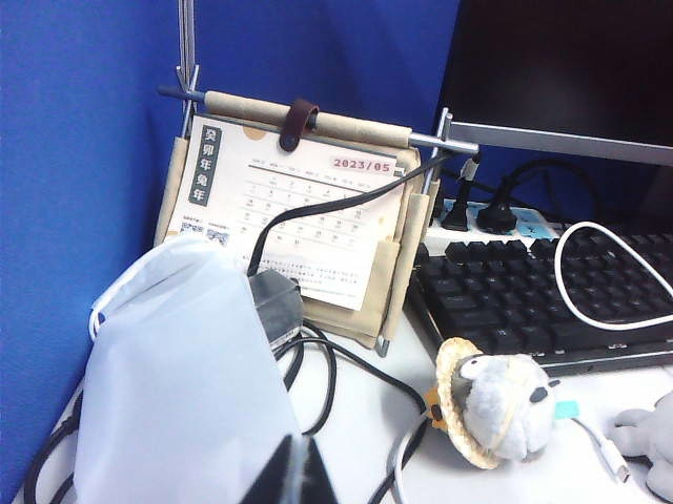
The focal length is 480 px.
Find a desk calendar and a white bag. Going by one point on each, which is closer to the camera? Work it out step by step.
Desk calendar: at (242, 179), depth ≈ 36.0 cm
White bag: at (187, 414), depth ≈ 22.4 cm
Comparison: 22.4 < 36.0
Answer: white bag
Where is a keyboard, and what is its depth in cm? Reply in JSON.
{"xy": [491, 294], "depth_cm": 37.5}
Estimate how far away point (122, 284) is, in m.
0.317
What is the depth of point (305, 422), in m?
0.293
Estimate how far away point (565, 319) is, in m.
0.359
